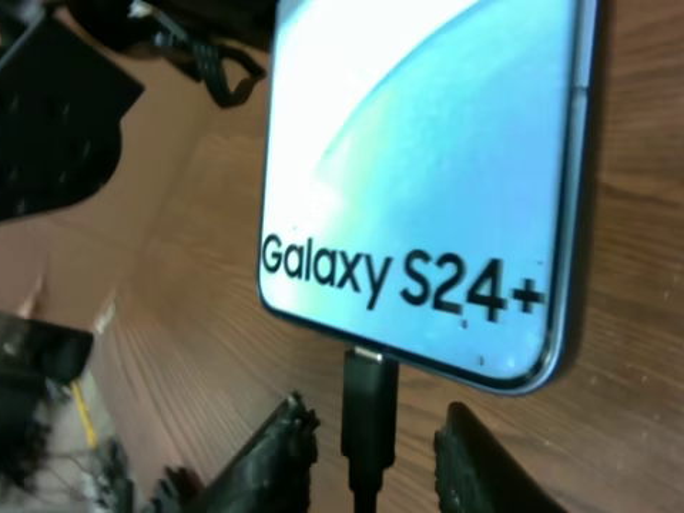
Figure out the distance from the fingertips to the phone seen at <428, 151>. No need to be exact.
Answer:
2 inches
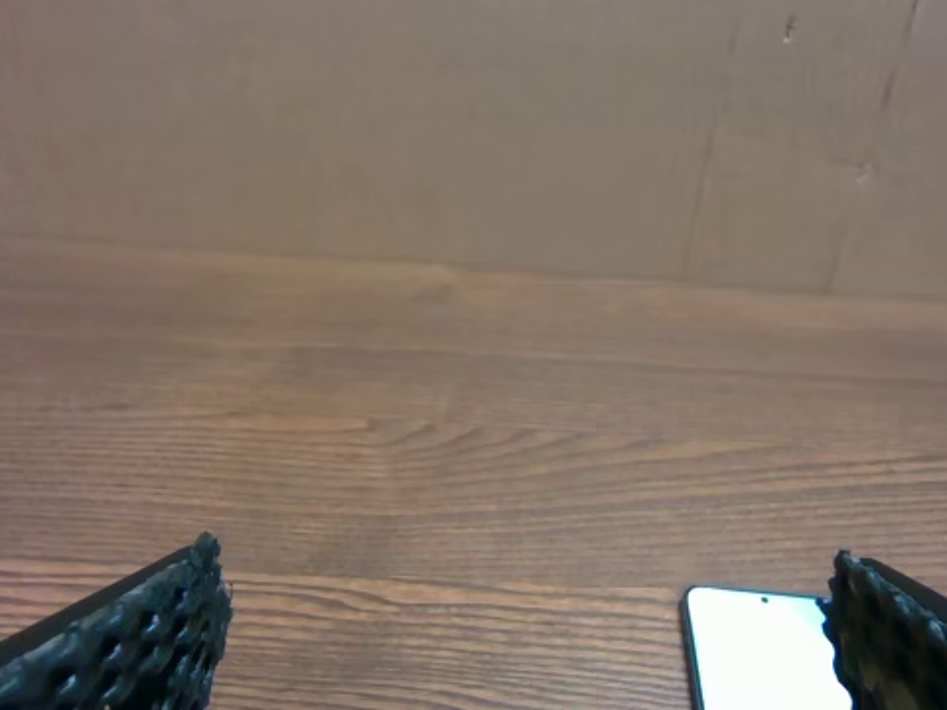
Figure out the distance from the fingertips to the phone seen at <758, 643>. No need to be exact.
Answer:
9 inches
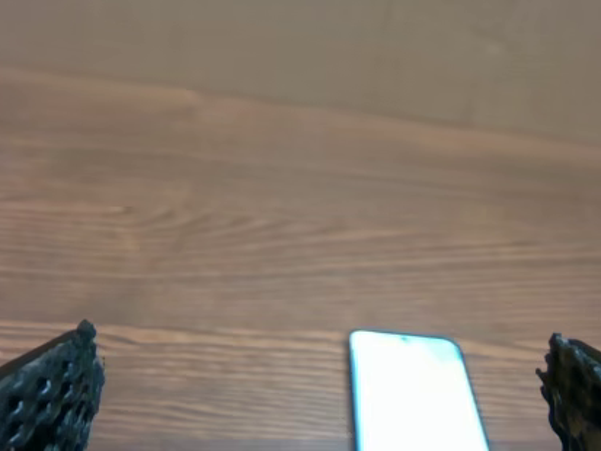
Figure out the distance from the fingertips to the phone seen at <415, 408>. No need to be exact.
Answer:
9 inches
